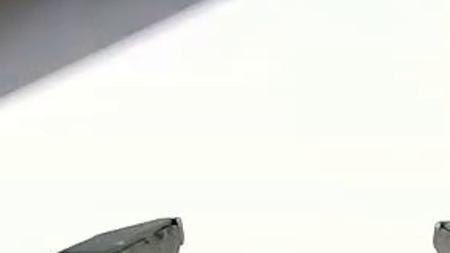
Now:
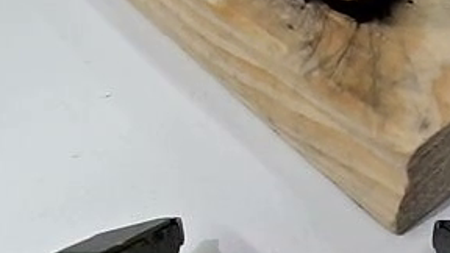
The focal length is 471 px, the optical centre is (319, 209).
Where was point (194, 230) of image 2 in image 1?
out of view
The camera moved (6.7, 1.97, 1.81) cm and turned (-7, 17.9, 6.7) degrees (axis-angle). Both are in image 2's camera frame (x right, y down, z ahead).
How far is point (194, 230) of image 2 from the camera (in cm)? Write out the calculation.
In image 1: out of view, so can't triangulate
Depth by eye: about 11.8 cm
